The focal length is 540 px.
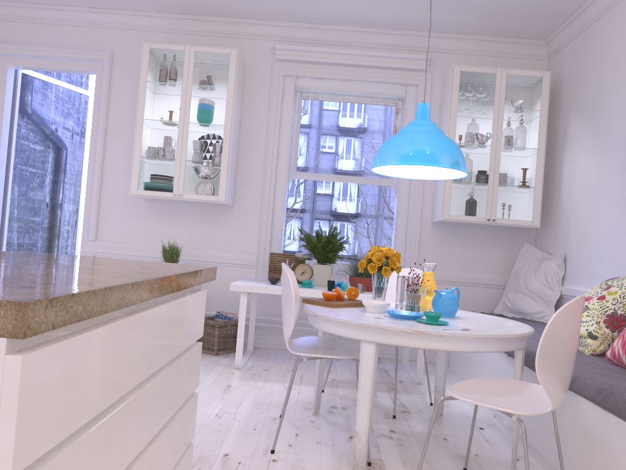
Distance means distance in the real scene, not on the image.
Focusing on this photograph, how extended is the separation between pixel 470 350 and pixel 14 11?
506 centimetres

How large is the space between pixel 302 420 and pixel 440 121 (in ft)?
9.98

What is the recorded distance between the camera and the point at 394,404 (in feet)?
10.1

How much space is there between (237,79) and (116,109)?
1.23m

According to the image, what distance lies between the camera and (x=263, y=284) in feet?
13.2

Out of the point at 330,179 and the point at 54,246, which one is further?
the point at 54,246

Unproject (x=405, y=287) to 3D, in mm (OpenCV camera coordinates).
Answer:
(515, 291, 3015)

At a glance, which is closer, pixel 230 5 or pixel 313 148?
pixel 230 5

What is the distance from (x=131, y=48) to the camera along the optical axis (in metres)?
4.99

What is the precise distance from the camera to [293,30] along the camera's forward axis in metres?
4.94

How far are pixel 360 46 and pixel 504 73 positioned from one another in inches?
51.0

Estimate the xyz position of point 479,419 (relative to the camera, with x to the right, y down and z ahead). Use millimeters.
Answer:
(979, 1084, 3187)

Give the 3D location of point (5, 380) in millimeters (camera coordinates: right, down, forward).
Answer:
(-369, 175, 650)

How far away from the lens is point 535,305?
433 centimetres

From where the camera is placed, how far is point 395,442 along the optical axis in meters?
2.69

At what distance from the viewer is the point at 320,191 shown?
8277 mm

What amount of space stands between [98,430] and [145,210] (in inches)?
167

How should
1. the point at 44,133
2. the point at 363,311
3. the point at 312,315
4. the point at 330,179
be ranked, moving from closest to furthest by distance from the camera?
the point at 312,315 < the point at 363,311 < the point at 330,179 < the point at 44,133

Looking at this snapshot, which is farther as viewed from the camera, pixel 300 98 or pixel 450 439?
pixel 300 98

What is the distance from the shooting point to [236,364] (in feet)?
12.9

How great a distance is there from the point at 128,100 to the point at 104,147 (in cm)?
48

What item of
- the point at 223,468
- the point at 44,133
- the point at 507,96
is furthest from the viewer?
the point at 44,133

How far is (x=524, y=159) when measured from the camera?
4.50 m
